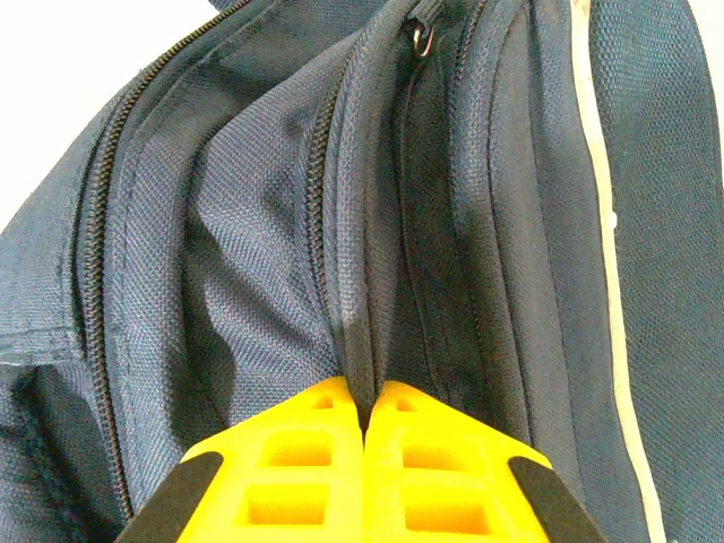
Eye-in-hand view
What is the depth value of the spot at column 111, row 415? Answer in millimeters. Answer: 96 millimeters.
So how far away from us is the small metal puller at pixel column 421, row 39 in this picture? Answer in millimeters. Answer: 96 millimeters.
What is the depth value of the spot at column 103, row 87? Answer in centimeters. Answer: 15.7 centimeters.
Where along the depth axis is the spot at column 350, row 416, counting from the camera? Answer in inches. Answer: 3.0 inches.
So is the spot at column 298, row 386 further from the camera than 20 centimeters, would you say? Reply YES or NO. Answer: NO.
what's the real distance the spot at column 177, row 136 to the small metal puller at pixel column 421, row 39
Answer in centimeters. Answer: 5.8 centimeters.
